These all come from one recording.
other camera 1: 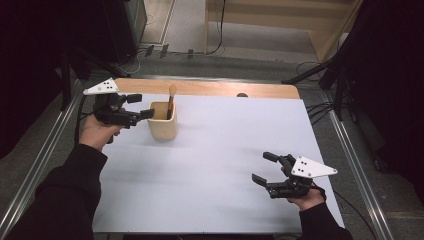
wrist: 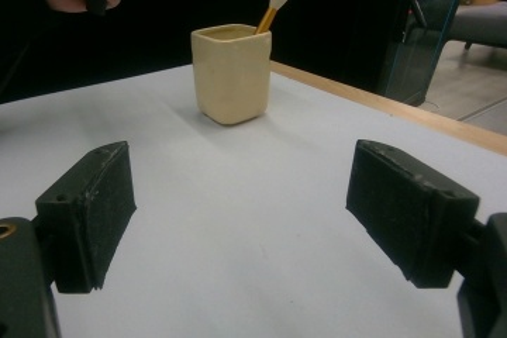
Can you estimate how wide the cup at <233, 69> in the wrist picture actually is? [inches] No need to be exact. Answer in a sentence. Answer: From the image, the width of the cup at <233, 69> in the wrist picture is estimated at 4 inches.
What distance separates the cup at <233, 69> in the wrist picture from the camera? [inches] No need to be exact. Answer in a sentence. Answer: The camera sees the cup at <233, 69> in the wrist picture at a depth of 14 inches.
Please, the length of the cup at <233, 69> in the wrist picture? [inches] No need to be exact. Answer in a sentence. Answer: The physical length of the cup at <233, 69> in the wrist picture comes to roughly 6 inches.
